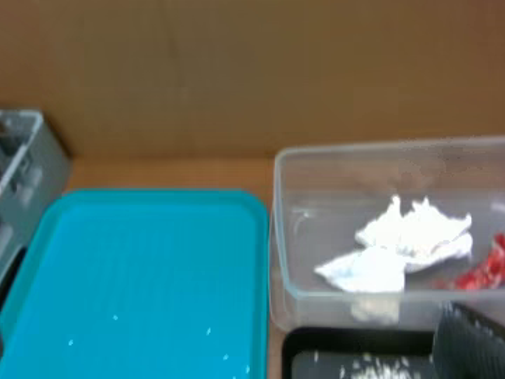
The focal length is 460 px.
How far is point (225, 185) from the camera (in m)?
0.636
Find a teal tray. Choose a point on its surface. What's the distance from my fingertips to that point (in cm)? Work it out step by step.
Where the fingertips would meet: at (214, 325), depth ≈ 9.5 cm
Teal tray: at (136, 312), depth ≈ 51.9 cm
Ahead = object depth − fingertip depth = 51.9 − 9.5 = 42.4 cm
Right of the fingertips ≈ -8.9 cm
Down from the fingertips ≈ 14.1 cm
Straight-line distance = √(ahead² + right² + down²) = √(42.4² + (-8.9)² + 14.1²) = 45.6 cm
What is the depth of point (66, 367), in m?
0.485
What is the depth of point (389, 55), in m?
0.520
